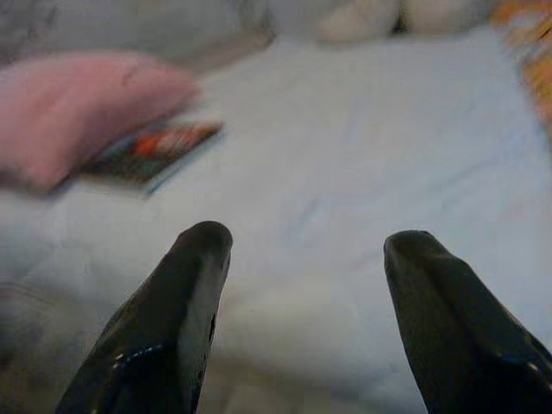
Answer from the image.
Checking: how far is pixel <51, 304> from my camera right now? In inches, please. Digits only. 18.2
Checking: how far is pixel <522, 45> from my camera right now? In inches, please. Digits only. 30.8
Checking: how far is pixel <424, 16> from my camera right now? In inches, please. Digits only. 39.6
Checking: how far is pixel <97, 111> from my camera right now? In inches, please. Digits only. 21.5
